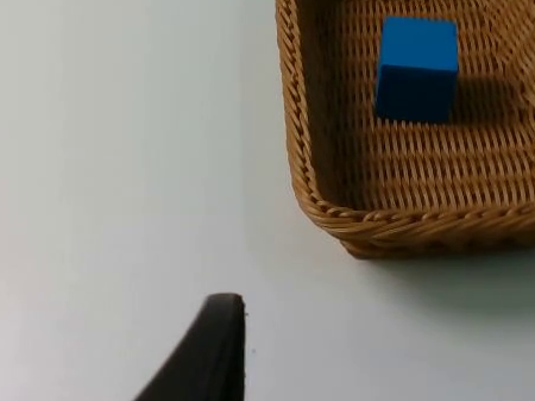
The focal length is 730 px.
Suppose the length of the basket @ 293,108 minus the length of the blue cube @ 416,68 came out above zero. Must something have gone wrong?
No.
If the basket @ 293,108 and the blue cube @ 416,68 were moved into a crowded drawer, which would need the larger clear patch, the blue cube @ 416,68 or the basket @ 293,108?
The basket.
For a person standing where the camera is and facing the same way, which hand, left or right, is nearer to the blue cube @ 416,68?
Right.
